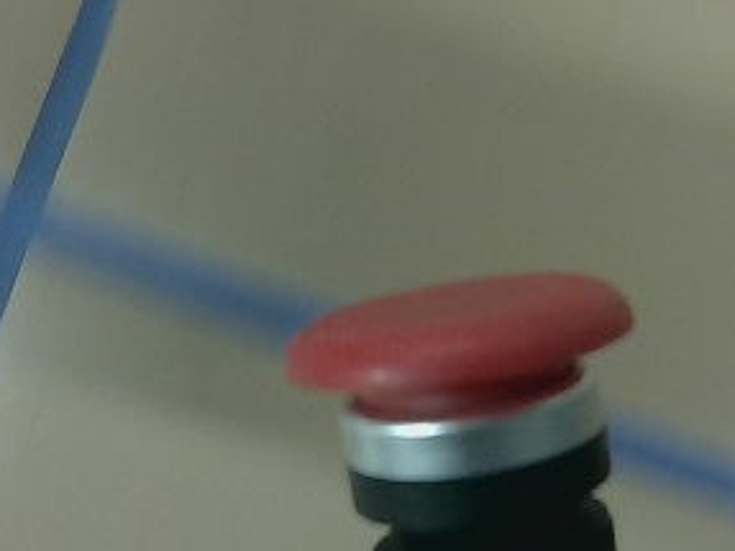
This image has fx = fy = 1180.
(1) Figure out whether the point at column 267, row 334 or the point at column 613, row 308 is nearer the camera.
Solution: point at column 613, row 308
(2) please estimate depth for the point at column 416, row 252
In inches, please. Round it. Leave out the unit.
Solution: 12
(3) Guess how far the point at column 475, row 452 is from the lens. In inches, please. Round it. Leave out the unit.
Solution: 5
(4) What's the depth to the point at column 475, row 111 in inches? Round it. Leave out the unit.
Solution: 12
(5) depth from camera for the point at column 521, row 319
In inches, please. Round it. Leave out the unit.
Solution: 5
(6) Depth of the point at column 692, row 270 from the viewer in inches? Round it. Leave out the unit.
Solution: 12
(7) Next, the distance between the point at column 521, row 319 and the point at column 416, row 252. In inches, please. Round it. Leave out the unit.
Solution: 8
